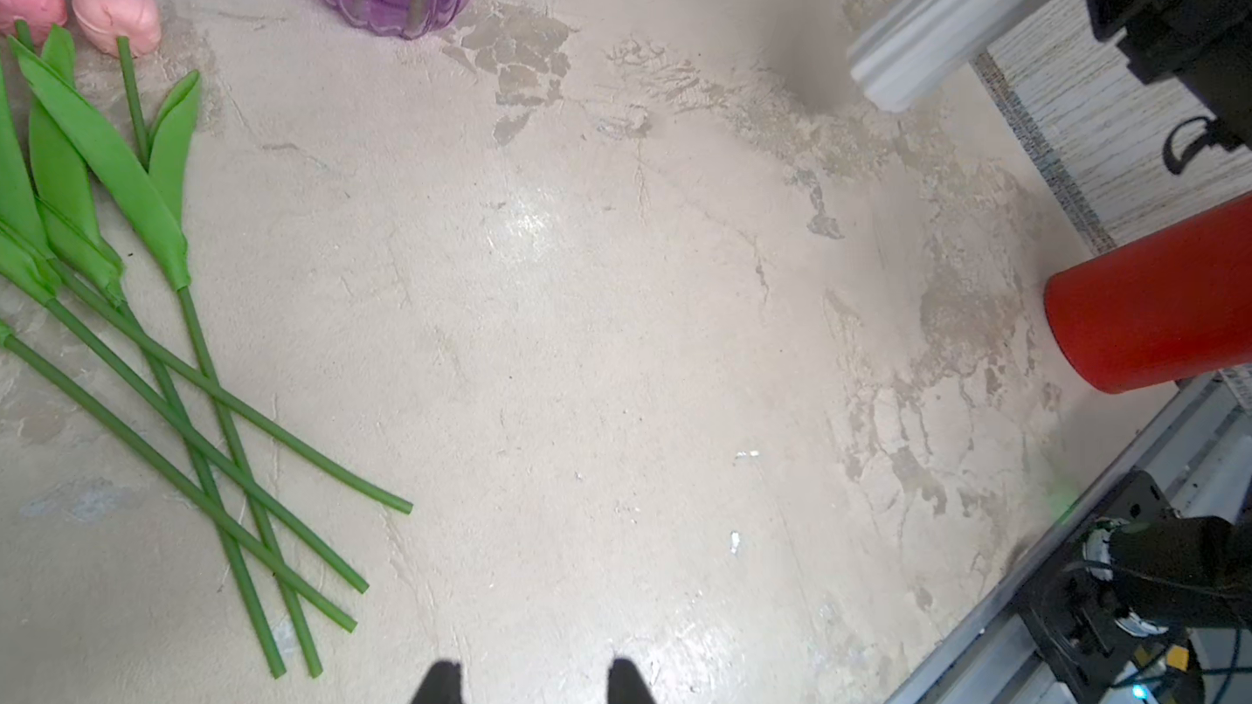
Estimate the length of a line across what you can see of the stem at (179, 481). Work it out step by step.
Actual size ~ 17.6 cm
Edges: (8, 338), (354, 628)
Size in the image = sqrt((354 - 8)**2 + (628 - 338)**2) = 451 px
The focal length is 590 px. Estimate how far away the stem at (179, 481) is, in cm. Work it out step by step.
Distance = focal length * actual size / size in the image = 590 * 17.6 / 451 = 23.0 cm
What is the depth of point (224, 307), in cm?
27.2
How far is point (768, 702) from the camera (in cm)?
30.0
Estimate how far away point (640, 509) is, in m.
0.310
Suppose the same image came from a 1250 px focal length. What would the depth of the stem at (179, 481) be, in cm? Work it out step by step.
Distance = focal length * actual size / size in the image = 1250 * 17.6 / 451 = 48.8 cm
